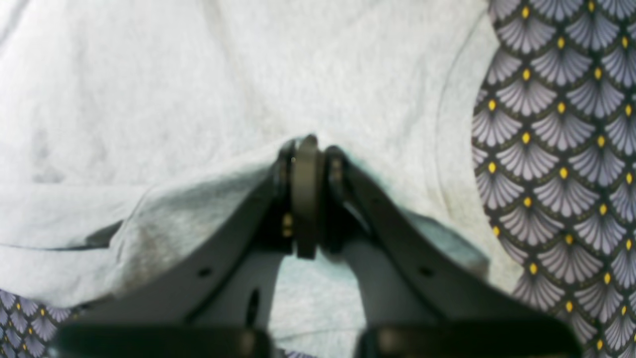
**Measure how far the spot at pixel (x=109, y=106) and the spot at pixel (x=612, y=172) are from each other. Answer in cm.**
35.1 centimeters

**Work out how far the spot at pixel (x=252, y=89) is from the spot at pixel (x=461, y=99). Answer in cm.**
14.4 centimeters

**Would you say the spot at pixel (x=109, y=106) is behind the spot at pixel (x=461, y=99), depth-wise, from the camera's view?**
yes

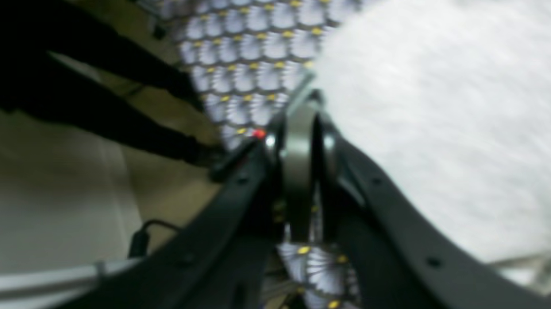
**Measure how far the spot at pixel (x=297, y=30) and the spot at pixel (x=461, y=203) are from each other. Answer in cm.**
18.9 centimeters

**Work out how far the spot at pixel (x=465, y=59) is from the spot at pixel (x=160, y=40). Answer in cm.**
159.1 centimeters

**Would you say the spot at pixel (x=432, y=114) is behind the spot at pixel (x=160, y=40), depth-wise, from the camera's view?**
no

